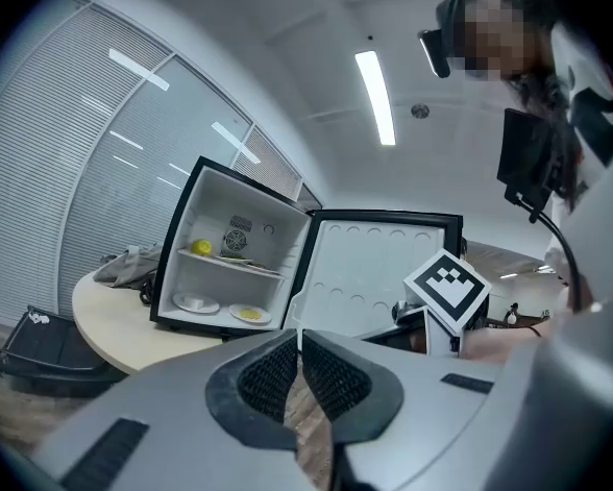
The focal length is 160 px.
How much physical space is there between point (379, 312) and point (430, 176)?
3064 mm

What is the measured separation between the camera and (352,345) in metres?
0.077

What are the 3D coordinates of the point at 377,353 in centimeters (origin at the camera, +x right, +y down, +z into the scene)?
(3.6, 5.4, 6.6)

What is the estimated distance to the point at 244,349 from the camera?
7.0 cm

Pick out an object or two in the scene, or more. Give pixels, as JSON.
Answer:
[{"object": "grey cloth", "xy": [129, 264]}]

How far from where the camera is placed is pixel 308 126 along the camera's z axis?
7.324 ft

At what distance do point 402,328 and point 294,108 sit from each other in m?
2.784

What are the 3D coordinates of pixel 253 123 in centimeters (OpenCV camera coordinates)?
(-57.4, -138.0, 146.6)

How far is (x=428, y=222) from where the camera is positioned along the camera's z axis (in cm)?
31.5

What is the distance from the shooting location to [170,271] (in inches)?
12.77

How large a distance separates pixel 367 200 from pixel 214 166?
290.2cm

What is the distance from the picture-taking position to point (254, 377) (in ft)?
0.195

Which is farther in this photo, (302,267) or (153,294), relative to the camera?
(302,267)

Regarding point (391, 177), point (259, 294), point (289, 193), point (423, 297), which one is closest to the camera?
point (423, 297)

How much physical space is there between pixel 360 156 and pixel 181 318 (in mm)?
3520

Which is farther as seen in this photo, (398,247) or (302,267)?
(302,267)

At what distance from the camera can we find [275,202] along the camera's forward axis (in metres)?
0.488

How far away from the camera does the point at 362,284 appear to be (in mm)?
380
